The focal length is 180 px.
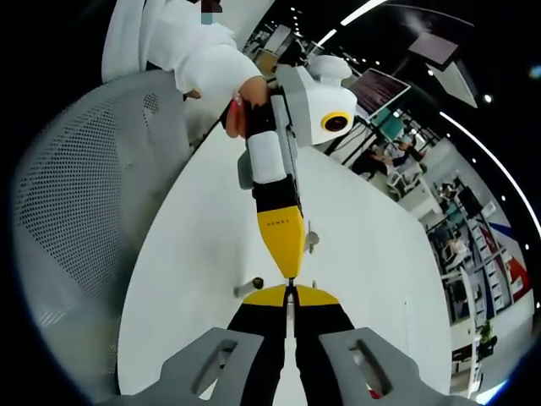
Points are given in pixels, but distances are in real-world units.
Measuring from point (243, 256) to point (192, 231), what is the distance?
78mm

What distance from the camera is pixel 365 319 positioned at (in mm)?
268

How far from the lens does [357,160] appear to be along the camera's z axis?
2.224m

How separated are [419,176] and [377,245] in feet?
10.922

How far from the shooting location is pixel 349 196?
50.2cm

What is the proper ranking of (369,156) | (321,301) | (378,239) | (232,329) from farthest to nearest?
(369,156) → (378,239) → (321,301) → (232,329)

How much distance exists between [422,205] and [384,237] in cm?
301.9

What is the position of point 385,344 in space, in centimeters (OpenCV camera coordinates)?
(4.0, 5.2, 4.4)

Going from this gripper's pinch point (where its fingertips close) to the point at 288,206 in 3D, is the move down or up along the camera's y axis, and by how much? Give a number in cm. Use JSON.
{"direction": "up", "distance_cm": 6.2}

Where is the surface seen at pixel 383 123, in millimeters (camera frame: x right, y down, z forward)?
(1015, -825, 1437)

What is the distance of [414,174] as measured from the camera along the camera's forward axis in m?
2.639

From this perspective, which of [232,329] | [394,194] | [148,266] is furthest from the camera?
[394,194]

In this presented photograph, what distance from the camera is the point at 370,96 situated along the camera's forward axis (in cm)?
57.4

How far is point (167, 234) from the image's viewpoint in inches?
7.82

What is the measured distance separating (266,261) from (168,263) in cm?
13.7

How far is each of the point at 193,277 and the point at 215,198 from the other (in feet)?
0.424

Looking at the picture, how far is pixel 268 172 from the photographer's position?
105 millimetres

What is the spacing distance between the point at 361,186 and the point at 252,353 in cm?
64.2

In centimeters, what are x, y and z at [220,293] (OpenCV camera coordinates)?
(-7.4, 10.6, 19.2)

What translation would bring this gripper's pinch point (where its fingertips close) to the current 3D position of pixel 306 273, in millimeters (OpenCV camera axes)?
(36, 45, 147)

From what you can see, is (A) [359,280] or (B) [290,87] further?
(A) [359,280]

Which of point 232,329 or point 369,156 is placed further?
point 369,156

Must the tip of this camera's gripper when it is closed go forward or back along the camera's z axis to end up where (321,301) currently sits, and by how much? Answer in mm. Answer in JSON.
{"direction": "back", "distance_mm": 39}

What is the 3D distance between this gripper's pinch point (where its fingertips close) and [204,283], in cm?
12.1

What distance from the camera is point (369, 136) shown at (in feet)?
5.242

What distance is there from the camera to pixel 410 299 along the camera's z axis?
1.232 feet

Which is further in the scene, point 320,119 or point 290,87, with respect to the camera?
point 320,119
